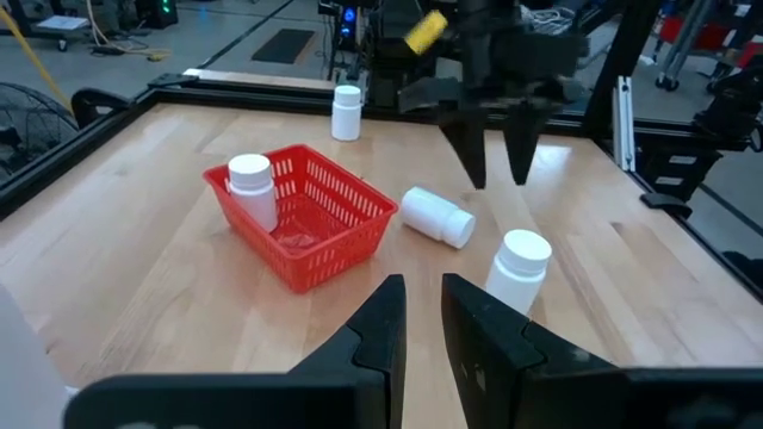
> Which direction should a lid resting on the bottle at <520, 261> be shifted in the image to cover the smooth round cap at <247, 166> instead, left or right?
Left
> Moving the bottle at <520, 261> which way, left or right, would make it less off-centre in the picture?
Left
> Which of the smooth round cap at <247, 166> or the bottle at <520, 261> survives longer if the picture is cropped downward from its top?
The bottle
